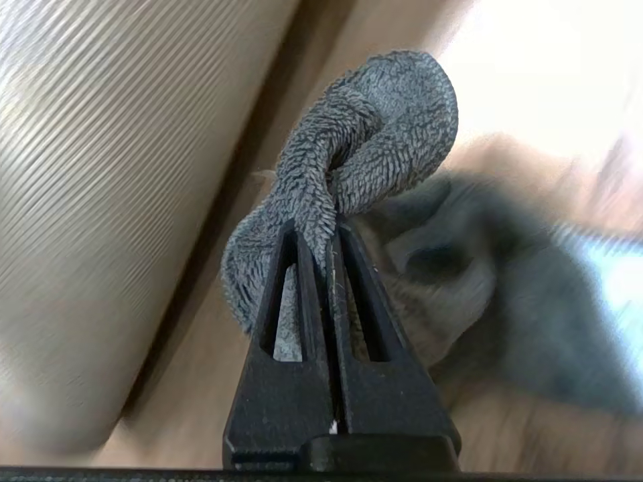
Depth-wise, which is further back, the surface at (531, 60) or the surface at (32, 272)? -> the surface at (32, 272)
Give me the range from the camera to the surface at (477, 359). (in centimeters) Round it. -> approximately 20 cm
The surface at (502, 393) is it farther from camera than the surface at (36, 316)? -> no
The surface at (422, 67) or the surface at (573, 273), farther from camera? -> the surface at (573, 273)
